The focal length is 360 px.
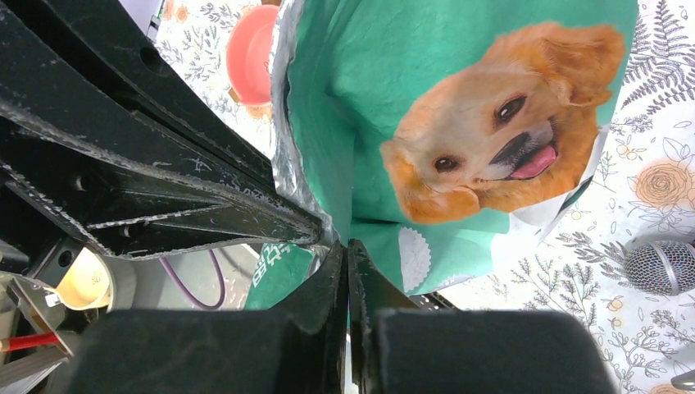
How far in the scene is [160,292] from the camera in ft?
2.245

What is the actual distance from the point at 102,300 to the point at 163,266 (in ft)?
0.469

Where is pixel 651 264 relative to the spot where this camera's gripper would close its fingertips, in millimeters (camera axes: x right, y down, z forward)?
(271, 39, 165)

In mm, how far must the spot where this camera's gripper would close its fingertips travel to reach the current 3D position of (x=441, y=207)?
50

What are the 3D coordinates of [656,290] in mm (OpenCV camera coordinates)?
(276, 81, 316)

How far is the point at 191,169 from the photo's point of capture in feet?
0.360

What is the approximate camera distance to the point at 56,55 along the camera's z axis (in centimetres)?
8.7

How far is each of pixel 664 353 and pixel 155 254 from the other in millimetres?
467

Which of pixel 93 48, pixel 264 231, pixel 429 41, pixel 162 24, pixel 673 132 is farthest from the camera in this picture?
pixel 162 24

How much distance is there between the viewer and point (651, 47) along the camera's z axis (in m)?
0.335

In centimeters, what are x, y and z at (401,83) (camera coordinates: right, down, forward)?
(1.8, -4.1, 12.4)

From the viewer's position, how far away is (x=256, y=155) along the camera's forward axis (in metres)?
0.128

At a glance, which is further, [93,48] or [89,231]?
[89,231]

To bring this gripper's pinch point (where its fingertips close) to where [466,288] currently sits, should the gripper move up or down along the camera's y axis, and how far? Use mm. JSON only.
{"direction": "down", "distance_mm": 88}

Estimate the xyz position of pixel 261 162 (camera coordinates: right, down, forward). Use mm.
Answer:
(-33, -14, 128)

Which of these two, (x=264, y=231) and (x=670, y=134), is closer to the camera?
(x=264, y=231)

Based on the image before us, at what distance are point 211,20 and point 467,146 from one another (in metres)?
0.562

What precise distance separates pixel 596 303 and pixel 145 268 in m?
0.743

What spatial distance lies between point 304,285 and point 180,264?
0.647 meters

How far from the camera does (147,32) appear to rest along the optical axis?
2.091 feet

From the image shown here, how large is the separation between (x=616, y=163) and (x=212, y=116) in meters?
0.394

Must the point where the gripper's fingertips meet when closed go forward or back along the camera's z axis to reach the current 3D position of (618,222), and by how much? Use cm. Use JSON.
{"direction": "forward", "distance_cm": 21.0}

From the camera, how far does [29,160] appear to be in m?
0.098

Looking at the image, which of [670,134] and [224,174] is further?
[670,134]

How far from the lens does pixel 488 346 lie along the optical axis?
3.1 cm

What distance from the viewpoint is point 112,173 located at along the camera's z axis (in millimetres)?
120

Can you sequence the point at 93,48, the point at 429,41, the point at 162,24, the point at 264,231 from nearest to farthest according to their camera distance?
the point at 93,48
the point at 429,41
the point at 264,231
the point at 162,24
